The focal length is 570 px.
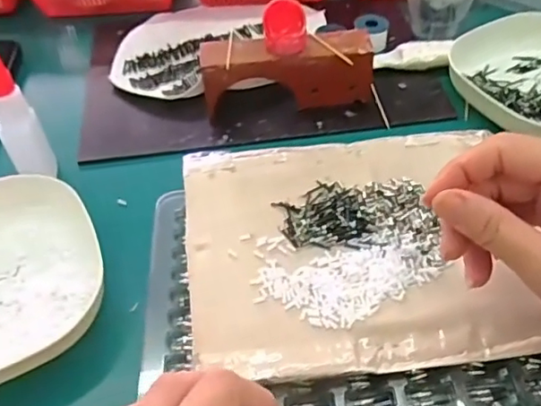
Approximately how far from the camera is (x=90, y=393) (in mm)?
369

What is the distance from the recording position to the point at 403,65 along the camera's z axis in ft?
1.604

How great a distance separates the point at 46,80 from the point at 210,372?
0.431m

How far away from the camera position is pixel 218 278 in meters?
0.330

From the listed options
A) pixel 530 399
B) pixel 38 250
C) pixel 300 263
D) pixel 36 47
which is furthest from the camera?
pixel 36 47

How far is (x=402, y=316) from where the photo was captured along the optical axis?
30.8cm

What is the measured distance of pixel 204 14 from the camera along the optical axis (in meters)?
0.566

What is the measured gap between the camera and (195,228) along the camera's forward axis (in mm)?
359

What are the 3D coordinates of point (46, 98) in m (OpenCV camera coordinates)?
(-0.206, -0.096, 0.533)

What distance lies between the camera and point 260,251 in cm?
34.1

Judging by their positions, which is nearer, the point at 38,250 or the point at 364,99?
the point at 38,250

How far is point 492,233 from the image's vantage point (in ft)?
0.844

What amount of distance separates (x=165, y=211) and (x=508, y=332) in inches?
8.86

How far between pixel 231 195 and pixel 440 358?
6.49 inches

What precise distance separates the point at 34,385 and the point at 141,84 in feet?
0.841

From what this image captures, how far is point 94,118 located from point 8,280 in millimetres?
159

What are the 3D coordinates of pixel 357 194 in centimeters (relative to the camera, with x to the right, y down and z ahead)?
(5.7, -0.6, 36.8)

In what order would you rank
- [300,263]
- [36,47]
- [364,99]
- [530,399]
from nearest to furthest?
[530,399] < [300,263] < [364,99] < [36,47]

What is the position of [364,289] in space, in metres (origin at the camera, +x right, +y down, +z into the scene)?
(0.054, 0.049, 0.318)

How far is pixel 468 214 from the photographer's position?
0.261 m

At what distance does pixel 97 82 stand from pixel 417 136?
0.277m

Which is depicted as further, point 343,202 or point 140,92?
point 140,92

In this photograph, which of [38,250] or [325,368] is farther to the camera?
[38,250]
